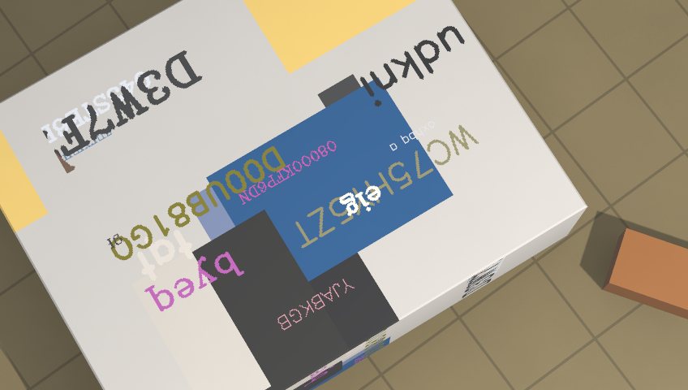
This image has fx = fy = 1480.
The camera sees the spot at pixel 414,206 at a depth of 23.7 inches.
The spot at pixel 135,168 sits 23.8 inches from the camera.
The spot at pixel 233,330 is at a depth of 23.2 inches.
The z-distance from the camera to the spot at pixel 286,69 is 24.2 inches.
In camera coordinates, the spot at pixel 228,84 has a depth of 24.1 inches.
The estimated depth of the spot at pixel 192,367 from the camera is 23.1 inches.
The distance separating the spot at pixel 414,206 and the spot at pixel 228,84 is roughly 3.6 inches.
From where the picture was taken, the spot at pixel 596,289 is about 25.7 inches away.
